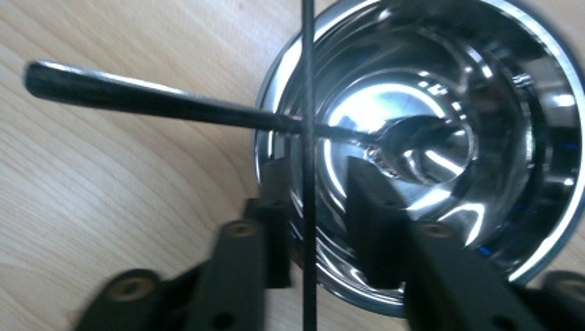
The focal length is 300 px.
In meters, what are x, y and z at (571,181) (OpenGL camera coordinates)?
(0.114, -0.007, -0.122)

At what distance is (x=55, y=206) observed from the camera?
16.9cm

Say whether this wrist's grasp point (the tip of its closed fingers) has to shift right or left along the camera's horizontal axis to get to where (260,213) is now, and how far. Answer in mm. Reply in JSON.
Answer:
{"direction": "left", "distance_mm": 17}

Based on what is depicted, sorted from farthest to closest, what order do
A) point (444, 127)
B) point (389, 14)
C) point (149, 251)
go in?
point (149, 251) > point (444, 127) > point (389, 14)

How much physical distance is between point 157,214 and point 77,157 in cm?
5.5

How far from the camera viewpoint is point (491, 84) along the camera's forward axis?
5.49 inches

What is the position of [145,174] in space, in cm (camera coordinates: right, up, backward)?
(-8.2, -0.5, -16.8)

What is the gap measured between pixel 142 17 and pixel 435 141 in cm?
16.8

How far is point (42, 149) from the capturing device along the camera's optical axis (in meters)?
0.166

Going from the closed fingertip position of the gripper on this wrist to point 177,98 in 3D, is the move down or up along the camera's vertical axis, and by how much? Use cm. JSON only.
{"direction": "up", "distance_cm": 2.7}

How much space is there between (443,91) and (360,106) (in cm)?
4.2

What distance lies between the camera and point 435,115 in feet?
0.509

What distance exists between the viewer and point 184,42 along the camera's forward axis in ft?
0.535

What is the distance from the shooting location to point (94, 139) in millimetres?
166

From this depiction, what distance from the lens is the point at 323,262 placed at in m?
0.113

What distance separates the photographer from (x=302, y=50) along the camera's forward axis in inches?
3.59

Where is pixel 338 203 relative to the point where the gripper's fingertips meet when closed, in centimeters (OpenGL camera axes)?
(1.6, -1.4, -4.7)

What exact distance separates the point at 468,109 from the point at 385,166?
5.0 cm

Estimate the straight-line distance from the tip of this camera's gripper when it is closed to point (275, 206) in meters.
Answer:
0.038

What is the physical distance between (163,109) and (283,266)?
5.9cm

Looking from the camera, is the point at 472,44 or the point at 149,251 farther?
the point at 149,251

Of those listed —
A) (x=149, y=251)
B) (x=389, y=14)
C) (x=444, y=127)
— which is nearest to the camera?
(x=389, y=14)

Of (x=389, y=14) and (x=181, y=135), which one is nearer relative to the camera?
(x=389, y=14)

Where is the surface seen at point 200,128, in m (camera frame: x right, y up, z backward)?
(-0.051, 0.020, -0.166)

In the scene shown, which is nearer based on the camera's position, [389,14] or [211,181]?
[389,14]

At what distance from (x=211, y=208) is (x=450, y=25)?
0.484ft

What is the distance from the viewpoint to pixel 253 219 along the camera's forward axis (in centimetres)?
7.5
